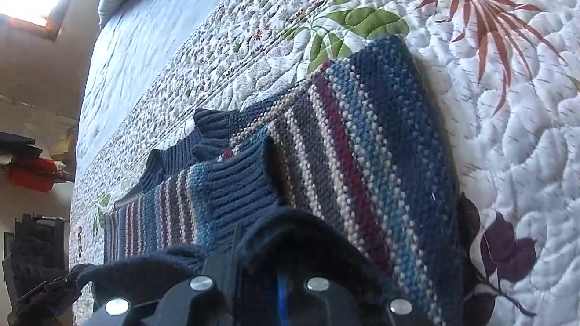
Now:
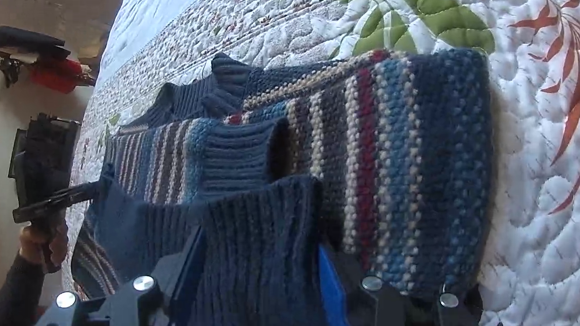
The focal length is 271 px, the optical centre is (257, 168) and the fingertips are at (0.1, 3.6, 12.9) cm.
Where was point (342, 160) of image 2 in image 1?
[320, 144]
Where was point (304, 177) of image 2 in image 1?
[296, 173]
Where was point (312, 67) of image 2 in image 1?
[279, 94]
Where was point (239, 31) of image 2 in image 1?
[209, 88]
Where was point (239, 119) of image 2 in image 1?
[230, 153]
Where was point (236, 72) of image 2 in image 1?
[217, 119]
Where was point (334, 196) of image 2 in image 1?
[321, 173]
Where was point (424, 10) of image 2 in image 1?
[352, 23]
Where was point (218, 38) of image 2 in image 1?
[191, 99]
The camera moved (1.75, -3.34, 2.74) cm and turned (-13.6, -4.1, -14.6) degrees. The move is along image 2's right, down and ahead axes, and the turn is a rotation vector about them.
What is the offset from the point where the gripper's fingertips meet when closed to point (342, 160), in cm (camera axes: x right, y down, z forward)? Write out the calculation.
Match in image 1: (320, 144)
Lens distortion: small
With the camera's turn undone = (320, 144) rotated by (13.6, 4.1, 14.6) degrees = (357, 97)
Shift in y = 97 - 160 = -63 px
Pixels from centre = 97 - 168 = -71 px
Depth = (focal length * move down - pixels from centre * move ahead) / shift = (271 * (-3.34) - (-71) * 2.74) / (-63) = (-905.14 - (-194.54)) / (-63) = -710.6 / (-63) = 11.3 cm
Right of the camera: about 3.7 cm
Down from the camera: about -0.3 cm
From the fingertips = (right, down, depth) - fingertips = (3.7, -0.3, 11.3) - (0.1, 3.6, 12.9) = (3.6, -3.9, -1.6) cm
Is that point where the fingertips would close? no
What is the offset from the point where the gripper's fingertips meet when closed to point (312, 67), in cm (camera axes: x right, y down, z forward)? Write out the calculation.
Match in image 1: (279, 94)
Lens distortion: too large to triangulate
Depth: about 15.6 cm
Right of the camera: about 3.4 cm
Down from the camera: about -6.2 cm
From the fingertips = (right, down, depth) - fingertips = (3.4, -6.2, 15.6) - (0.1, 3.6, 12.9) = (3.3, -9.8, 2.7) cm
Is that point where the fingertips would close? no
